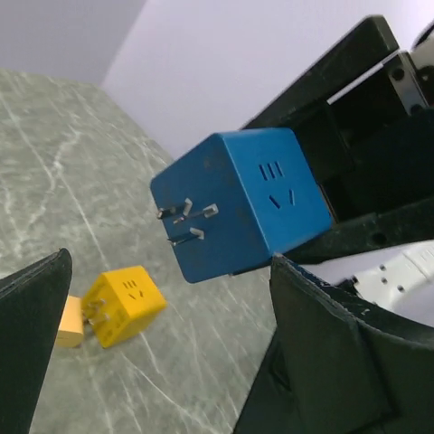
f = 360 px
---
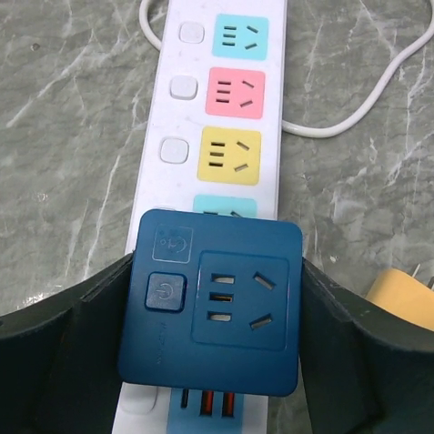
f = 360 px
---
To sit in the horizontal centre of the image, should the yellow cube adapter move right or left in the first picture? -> right
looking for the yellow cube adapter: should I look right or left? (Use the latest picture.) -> right
